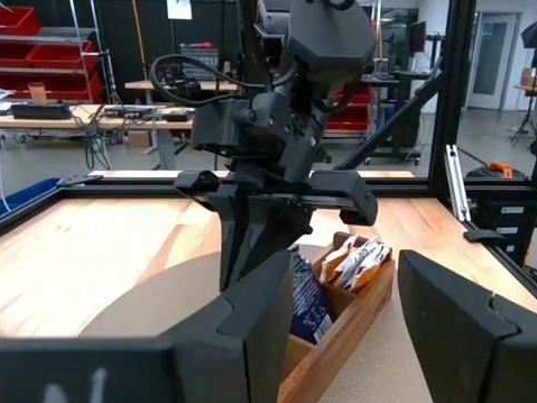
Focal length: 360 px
how far left-right is the wooden tray at (x=313, y=360) relative to the hand
(Unit: centimetres) Number only. Positive means left.
1.1
How far is the wooden tray at (x=313, y=360) in front of your fingers, counting only the gripper's forward direction? (Unit: centimetres) Number only.
11.2
Using the camera on the wrist, should the hand be nudged up or down to point right at the wooden tray at (x=313, y=360)?
down
